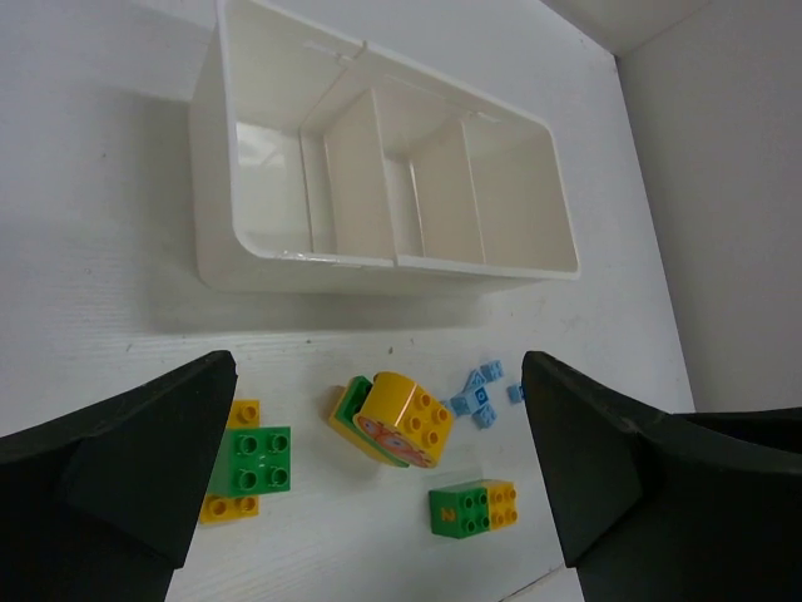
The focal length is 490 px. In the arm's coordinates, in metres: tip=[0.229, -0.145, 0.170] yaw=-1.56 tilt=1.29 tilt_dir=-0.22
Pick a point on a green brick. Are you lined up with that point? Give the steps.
Green brick: at (252, 464)
Spot straight below the gripper: (206, 411)
Error right in the image ≈ 0.009 m
Error up in the image ≈ -0.030 m
Image right, in the arm's axes = (cos(yaw), sin(yaw)) = (cos(-1.56), sin(-1.56)) = (0.011, -1.000)
Image up, in the arm's axes = (-sin(yaw), cos(yaw)) = (1.000, 0.011)
Move = error right × image right + error up × image up = 0.009 × (0.011, -1.000) + (-0.030) × (1.000, 0.011) = (-0.030, -0.009) m
New position = tip + move = (0.229, -0.145) + (-0.030, -0.009) = (0.199, -0.154) m
Length of the move = √((-0.030)² + (-0.009)²) = 0.031 m
Lined up (within 0.02 m)? 0.031 ≥ 0.02, so no
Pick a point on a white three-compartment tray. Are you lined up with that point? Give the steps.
White three-compartment tray: at (355, 172)
Spot straight below the gripper: (206, 411)
Error right in the image ≈ 0.070 m
Error up in the image ≈ 0.164 m
Image right, in the arm's axes = (cos(yaw), sin(yaw)) = (cos(-1.56), sin(-1.56)) = (0.011, -1.000)
Image up, in the arm's axes = (-sin(yaw), cos(yaw)) = (1.000, 0.011)
Move = error right × image right + error up × image up = 0.070 × (0.011, -1.000) + 0.164 × (1.000, 0.011) = (0.165, -0.068) m
New position = tip + move = (0.229, -0.145) + (0.165, -0.068) = (0.394, -0.213) m
Length of the move = √(0.165² + (-0.068)²) = 0.178 m
Lined up (within 0.02 m)? 0.178 ≥ 0.02, so no
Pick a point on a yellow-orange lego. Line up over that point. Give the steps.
Yellow-orange lego: at (503, 494)
Spot straight below the gripper: (206, 411)
Error right in the image ≈ 0.219 m
Error up in the image ≈ -0.051 m
Image right, in the arm's axes = (cos(yaw), sin(yaw)) = (cos(-1.56), sin(-1.56)) = (0.011, -1.000)
Image up, in the arm's axes = (-sin(yaw), cos(yaw)) = (1.000, 0.011)
Move = error right × image right + error up × image up = 0.219 × (0.011, -1.000) + (-0.051) × (1.000, 0.011) = (-0.049, -0.220) m
New position = tip + move = (0.229, -0.145) + (-0.049, -0.220) = (0.180, -0.365) m
Length of the move = √((-0.049)² + (-0.220)²) = 0.225 m
Already lined up (within 0.02 m)? 0.225 ≥ 0.02, so no
